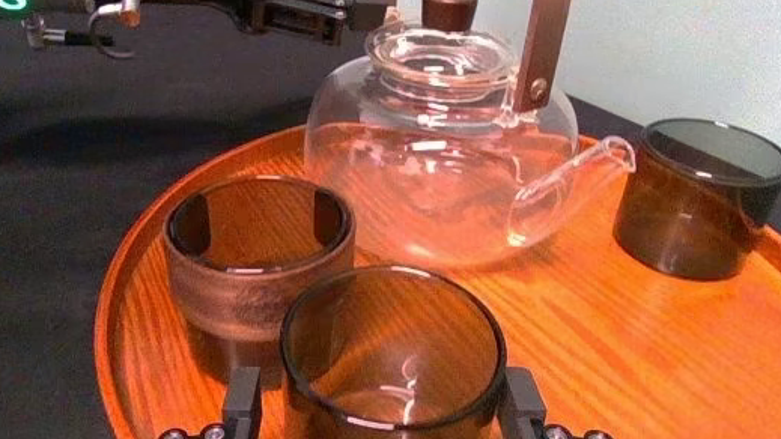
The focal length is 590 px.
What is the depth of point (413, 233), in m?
0.28
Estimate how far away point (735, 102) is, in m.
0.42
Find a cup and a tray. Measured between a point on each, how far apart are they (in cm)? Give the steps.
Cup: pixel (703, 190), depth ≈ 27.3 cm
Tray: pixel (709, 379), depth ≈ 24.0 cm
Gap in the image plane ≈ 8.0 cm
Depth gap = 27.3 − 24.0 = 3.3 cm
Distance = √(gap in the image plane² + depth gap²) = √(8.0² + 3.3²) = 8.7 cm
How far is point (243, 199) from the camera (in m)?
0.25
